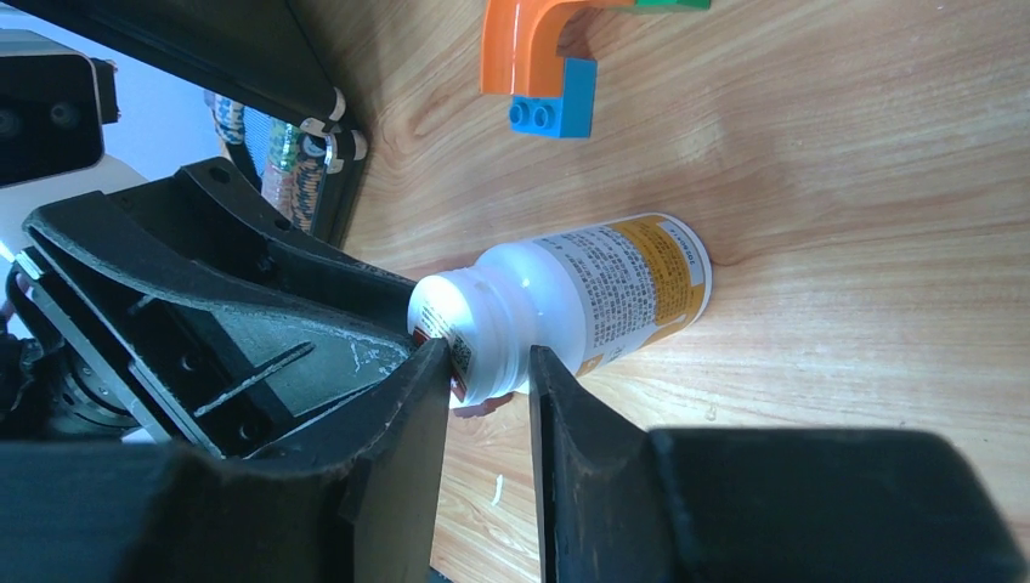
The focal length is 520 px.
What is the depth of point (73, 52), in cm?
17.6
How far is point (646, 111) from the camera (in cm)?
20.4
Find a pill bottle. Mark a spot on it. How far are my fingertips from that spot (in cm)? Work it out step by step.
Where the fingertips would meet: at (489, 351), depth ≈ 14.9 cm
Pill bottle: at (592, 290), depth ≈ 15.8 cm
Forward = object depth − fingertip depth = 15.8 − 14.9 = 0.9 cm
Right of the fingertips ≈ 3.1 cm
Down from the fingertips ≈ -1.7 cm
Straight-line distance = √(forward² + right² + down²) = √(0.9² + 3.1² + (-1.7)²) = 3.6 cm
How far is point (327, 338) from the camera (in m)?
0.16
